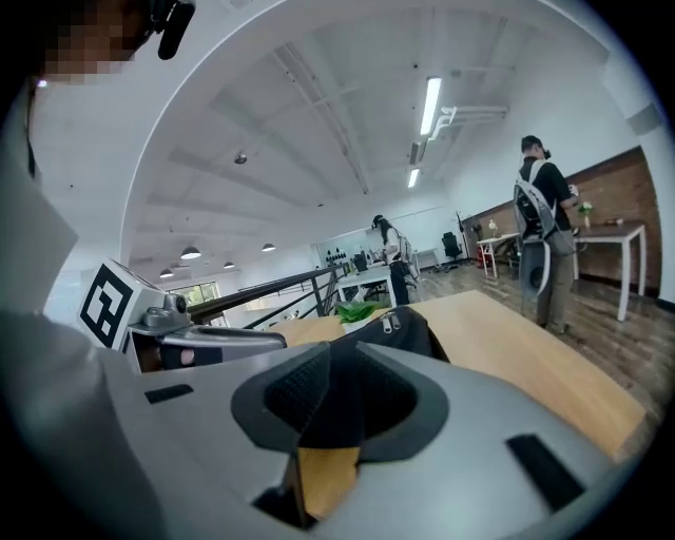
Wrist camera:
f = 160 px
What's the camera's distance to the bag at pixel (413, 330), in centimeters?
About 20.5 centimeters.
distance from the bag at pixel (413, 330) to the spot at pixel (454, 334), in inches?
About 12.9 inches.
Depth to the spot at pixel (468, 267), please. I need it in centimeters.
About 374.2 centimeters.
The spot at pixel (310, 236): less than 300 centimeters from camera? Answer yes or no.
No.
